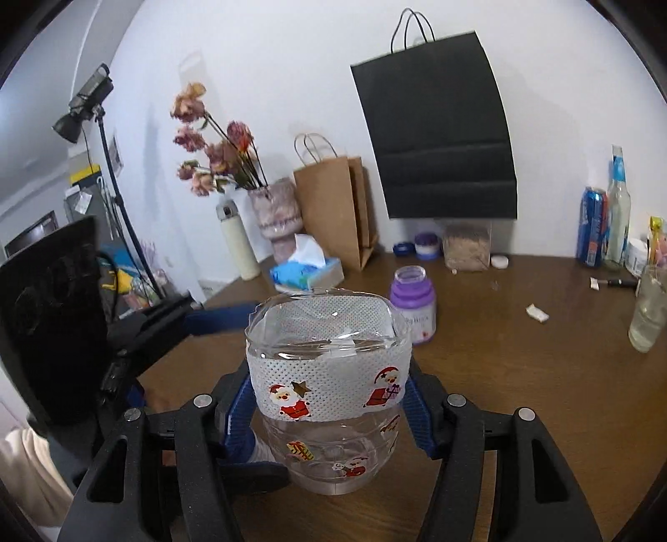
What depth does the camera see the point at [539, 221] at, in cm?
40.5 centimeters
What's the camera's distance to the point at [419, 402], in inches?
3.1 inches
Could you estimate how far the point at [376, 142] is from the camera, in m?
0.417 meters
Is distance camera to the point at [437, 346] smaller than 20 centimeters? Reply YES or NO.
NO
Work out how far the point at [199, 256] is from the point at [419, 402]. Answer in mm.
1393 millimeters
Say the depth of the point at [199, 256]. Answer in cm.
124.7 centimeters
